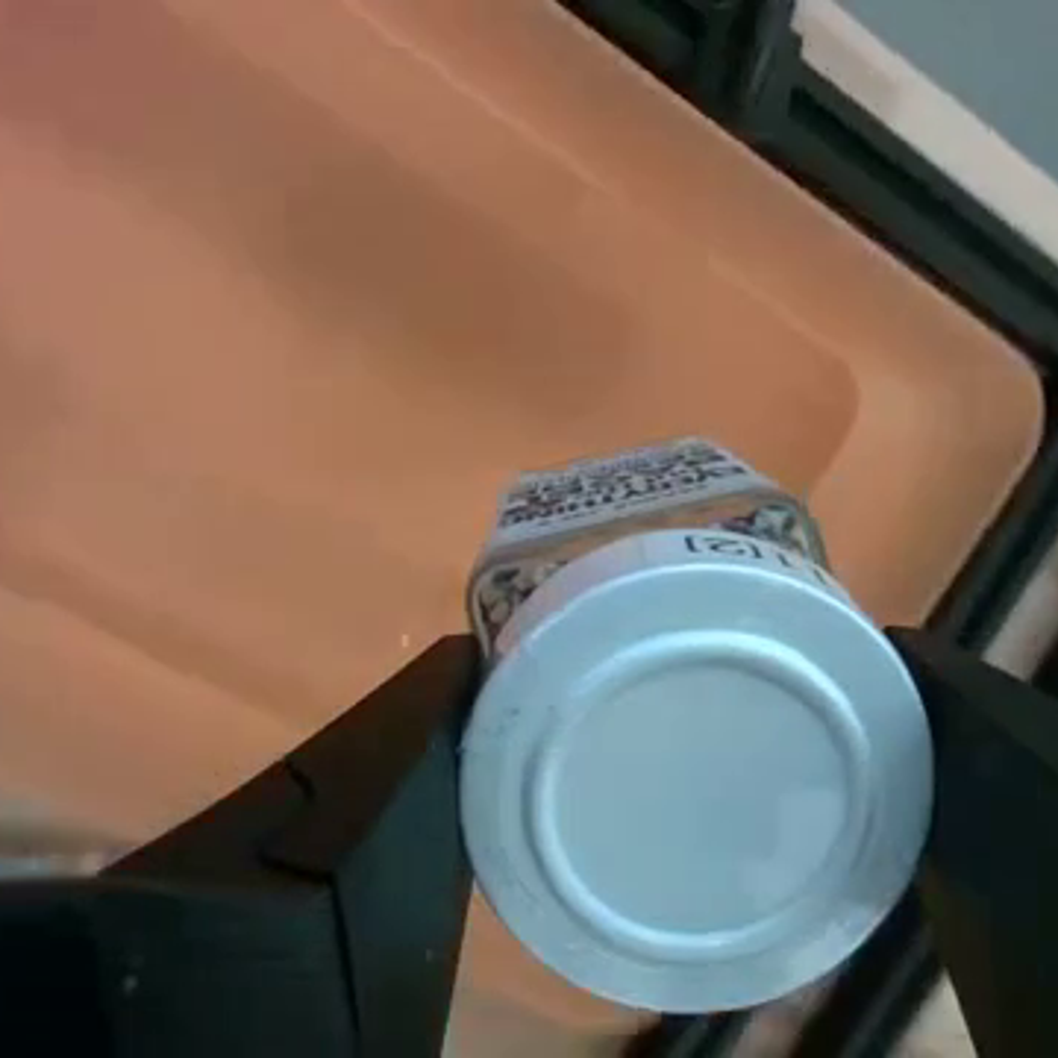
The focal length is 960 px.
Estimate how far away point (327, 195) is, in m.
0.241
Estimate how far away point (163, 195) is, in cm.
23.3
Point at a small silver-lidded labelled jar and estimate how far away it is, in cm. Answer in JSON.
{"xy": [686, 747], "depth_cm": 8.7}
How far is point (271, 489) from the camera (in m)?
0.253
